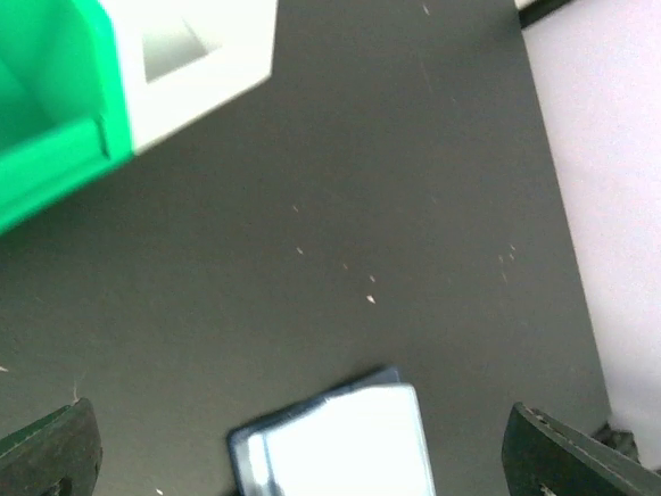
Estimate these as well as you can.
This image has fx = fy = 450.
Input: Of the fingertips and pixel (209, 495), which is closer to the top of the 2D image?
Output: the fingertips
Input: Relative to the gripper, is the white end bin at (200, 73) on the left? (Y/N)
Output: Y
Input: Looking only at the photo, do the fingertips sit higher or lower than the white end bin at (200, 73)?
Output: lower
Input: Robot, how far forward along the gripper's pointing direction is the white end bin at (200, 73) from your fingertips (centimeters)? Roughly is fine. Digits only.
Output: 20
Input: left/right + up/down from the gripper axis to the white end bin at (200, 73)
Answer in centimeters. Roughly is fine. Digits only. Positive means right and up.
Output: (-6, 7)
